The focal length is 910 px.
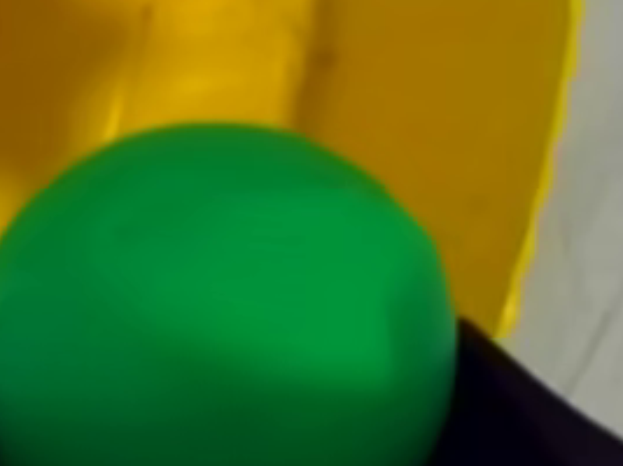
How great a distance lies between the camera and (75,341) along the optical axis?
0.102m

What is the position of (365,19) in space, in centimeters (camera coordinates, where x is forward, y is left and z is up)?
(27.8, -1.7, 6.7)

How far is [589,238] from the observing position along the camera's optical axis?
33.9 centimetres

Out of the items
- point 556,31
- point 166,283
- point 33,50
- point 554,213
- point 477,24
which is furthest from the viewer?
point 554,213

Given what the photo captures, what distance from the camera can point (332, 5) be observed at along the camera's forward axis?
287 mm

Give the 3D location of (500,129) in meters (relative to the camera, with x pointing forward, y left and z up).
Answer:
(0.221, -0.047, 0.025)

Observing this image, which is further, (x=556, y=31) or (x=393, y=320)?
(x=556, y=31)

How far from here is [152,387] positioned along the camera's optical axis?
10.1cm

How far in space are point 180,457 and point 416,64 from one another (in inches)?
6.89

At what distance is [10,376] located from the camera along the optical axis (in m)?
0.105

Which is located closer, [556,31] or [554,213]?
[556,31]

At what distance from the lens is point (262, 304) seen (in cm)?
10.4

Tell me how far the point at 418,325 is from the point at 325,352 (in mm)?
15

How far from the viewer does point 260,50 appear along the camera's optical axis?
0.955ft

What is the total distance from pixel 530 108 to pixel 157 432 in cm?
14.0

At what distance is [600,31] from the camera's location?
325mm

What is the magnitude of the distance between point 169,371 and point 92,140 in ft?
0.643

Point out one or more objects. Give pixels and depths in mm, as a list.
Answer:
- pear (208, 352): 102 mm
